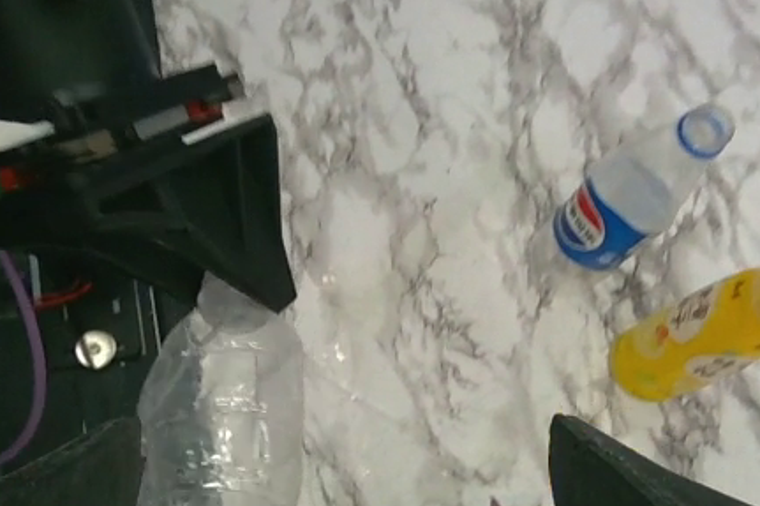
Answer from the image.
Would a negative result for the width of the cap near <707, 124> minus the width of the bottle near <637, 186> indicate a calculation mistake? no
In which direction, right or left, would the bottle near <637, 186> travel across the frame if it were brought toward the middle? left
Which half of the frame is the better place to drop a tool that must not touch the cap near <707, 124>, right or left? left
